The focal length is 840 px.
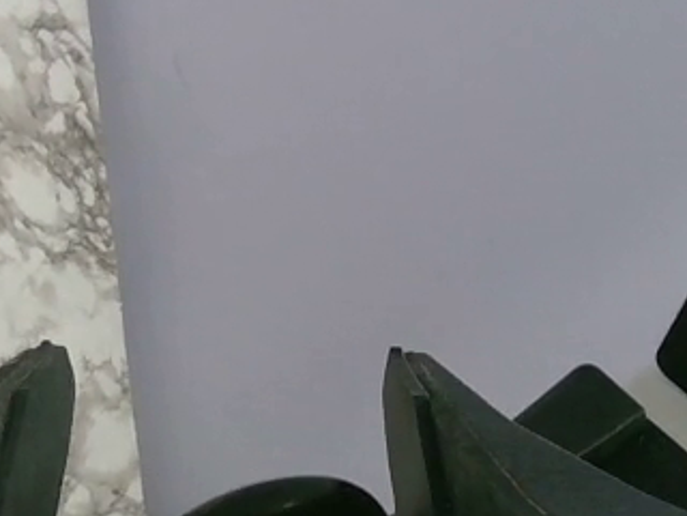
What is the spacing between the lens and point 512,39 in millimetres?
749

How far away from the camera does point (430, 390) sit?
12.1 cm

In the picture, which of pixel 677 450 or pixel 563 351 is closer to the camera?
pixel 677 450

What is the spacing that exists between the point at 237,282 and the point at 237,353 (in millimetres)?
66

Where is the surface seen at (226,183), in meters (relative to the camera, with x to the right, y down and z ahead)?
(-0.110, -0.069, 0.783)

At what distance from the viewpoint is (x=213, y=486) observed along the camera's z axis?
775 millimetres

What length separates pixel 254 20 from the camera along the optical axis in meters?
0.785

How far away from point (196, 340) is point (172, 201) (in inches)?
5.27

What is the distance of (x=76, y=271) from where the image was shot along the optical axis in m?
0.681

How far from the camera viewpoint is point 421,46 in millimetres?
761

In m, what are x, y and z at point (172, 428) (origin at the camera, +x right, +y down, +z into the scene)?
(-0.161, 0.161, 0.781)

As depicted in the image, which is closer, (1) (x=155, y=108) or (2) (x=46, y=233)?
(2) (x=46, y=233)

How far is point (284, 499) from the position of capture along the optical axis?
112mm

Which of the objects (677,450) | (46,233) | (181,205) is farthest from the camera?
(181,205)

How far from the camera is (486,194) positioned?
2.453 feet

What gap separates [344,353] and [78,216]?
26.4 centimetres

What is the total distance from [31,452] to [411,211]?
651 millimetres

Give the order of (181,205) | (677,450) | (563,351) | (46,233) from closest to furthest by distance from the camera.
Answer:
(677,450), (46,233), (563,351), (181,205)

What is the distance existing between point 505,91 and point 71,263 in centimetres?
39.9

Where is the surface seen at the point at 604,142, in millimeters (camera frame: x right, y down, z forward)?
(218, -97, 733)

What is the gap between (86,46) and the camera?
762 mm

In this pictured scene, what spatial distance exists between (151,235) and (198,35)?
19.5 centimetres

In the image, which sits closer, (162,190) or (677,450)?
(677,450)
